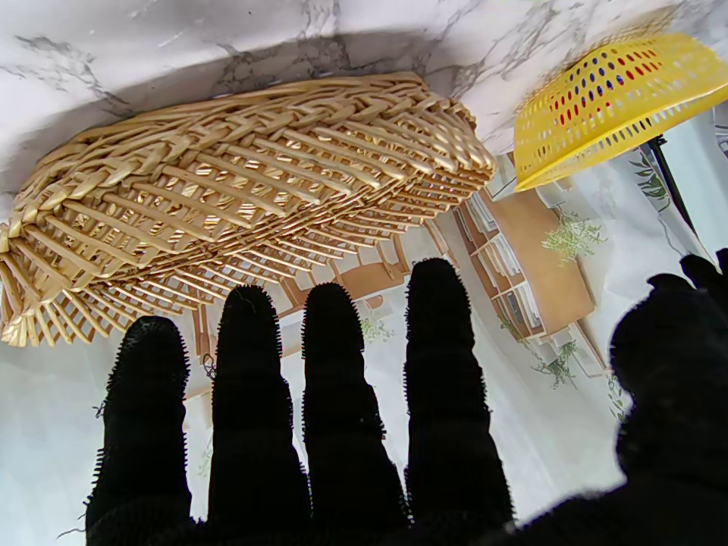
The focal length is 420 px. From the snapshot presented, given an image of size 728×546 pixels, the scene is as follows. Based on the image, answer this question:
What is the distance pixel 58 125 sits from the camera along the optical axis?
0.573 ft

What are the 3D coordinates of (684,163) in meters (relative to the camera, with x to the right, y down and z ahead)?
(1.310, -0.448, 1.728)

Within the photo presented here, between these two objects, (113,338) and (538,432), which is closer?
(113,338)

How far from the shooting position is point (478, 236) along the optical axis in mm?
1014

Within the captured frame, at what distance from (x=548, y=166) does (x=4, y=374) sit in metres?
0.706

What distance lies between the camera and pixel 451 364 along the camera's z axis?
11.0 centimetres

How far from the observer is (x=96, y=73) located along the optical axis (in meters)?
0.156

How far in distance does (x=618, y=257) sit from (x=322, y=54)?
1.098 m

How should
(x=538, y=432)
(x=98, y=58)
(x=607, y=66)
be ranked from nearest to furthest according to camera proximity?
(x=98, y=58) → (x=607, y=66) → (x=538, y=432)

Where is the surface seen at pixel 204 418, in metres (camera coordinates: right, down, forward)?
(-0.236, 0.216, 0.603)

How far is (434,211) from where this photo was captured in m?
0.360

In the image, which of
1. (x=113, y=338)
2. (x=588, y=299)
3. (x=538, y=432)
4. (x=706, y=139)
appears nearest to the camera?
(x=113, y=338)

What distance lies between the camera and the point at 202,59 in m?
0.172

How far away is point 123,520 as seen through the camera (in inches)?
3.19

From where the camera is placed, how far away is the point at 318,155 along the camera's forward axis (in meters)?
0.187

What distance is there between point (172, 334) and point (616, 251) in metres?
1.189

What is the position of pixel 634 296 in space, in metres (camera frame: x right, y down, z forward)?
(0.686, 0.061, 1.070)

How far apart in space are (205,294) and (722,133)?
243.1cm

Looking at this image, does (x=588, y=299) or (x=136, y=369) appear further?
(x=588, y=299)

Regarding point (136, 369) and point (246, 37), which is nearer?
point (136, 369)

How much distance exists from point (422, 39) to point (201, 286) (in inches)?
10.02

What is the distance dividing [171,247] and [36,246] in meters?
0.070

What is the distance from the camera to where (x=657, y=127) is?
41.6 centimetres
